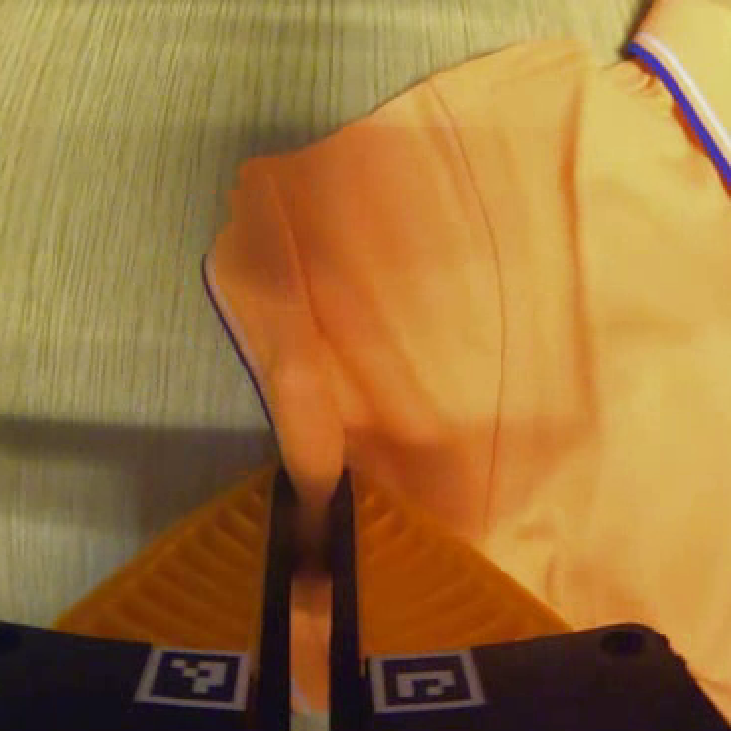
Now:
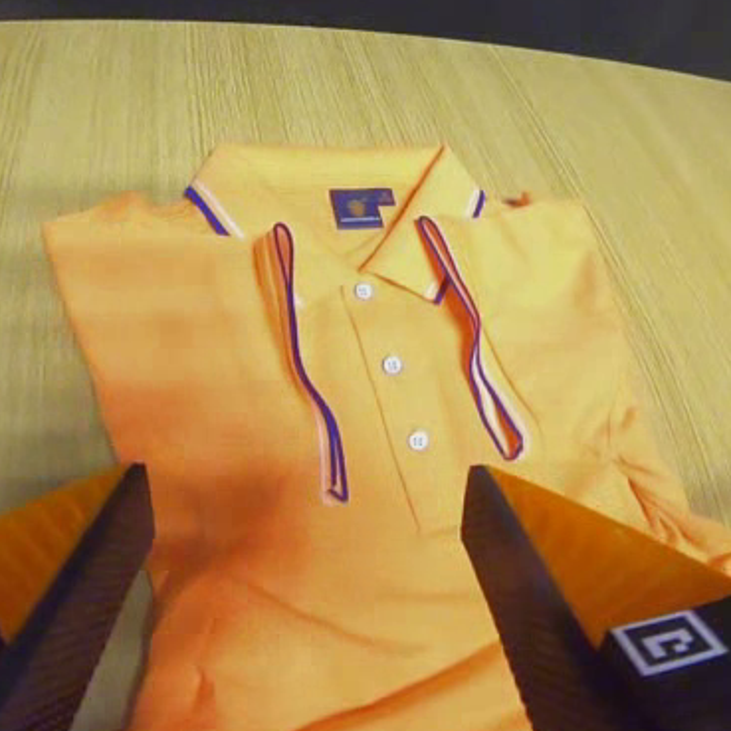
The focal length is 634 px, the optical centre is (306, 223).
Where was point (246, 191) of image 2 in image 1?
[723, 67]
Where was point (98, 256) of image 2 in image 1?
[533, 137]
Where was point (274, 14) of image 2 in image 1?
out of view
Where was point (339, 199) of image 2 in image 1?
out of view
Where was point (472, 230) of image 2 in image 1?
out of view
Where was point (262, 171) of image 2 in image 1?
out of view
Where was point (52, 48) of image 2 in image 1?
out of view
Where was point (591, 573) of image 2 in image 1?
on the gripper
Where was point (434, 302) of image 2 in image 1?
out of view
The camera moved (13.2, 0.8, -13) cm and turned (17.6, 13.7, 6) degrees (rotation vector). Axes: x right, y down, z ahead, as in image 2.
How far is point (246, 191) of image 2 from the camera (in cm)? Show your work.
Same point in image 1: (723, 67)
Lens distortion: too large to triangulate
Estimated depth ≈ 37.1 cm
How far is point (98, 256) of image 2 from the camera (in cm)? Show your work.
Same point in image 1: (533, 137)
Lens distortion: too large to triangulate
Estimated depth ≈ 32.5 cm
